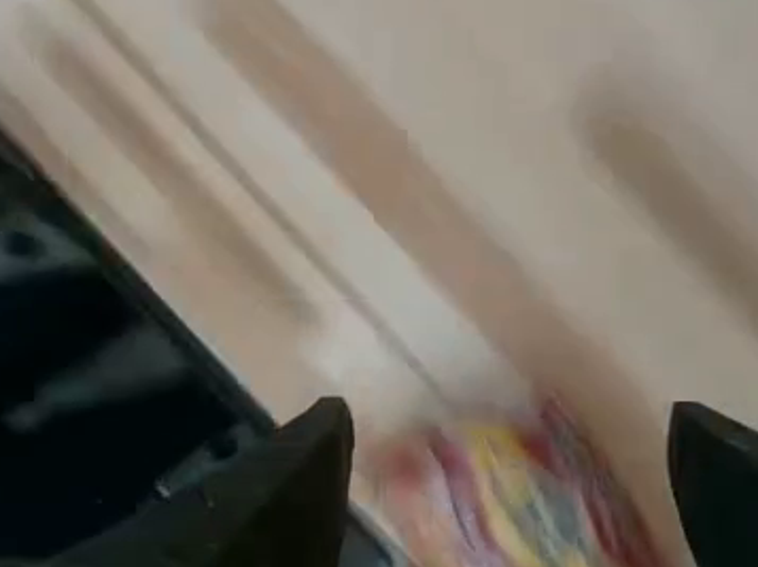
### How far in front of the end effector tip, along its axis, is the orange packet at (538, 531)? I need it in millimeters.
152 millimeters

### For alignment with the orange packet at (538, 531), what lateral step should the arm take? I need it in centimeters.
2.8 centimeters right

